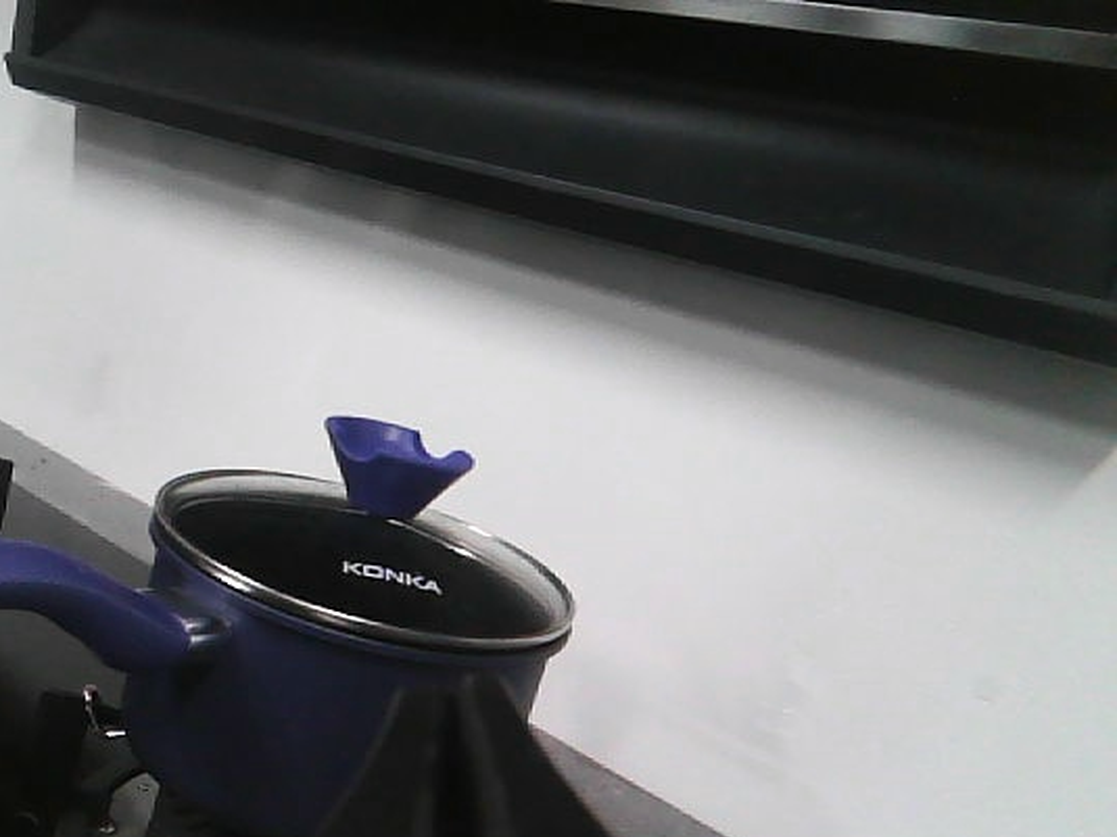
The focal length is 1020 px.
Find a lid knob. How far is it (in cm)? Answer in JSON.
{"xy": [393, 466], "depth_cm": 35.4}
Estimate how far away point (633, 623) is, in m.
0.63
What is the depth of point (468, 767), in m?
0.09
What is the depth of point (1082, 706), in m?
0.50
